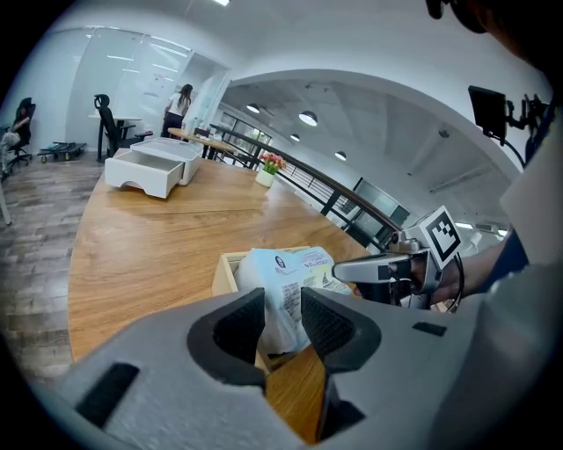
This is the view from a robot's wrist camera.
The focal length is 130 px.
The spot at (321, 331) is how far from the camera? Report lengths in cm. 7
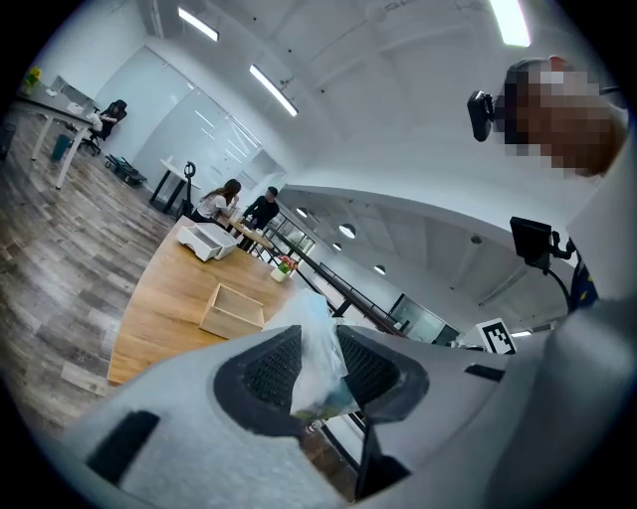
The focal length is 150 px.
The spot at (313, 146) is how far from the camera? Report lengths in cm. 352
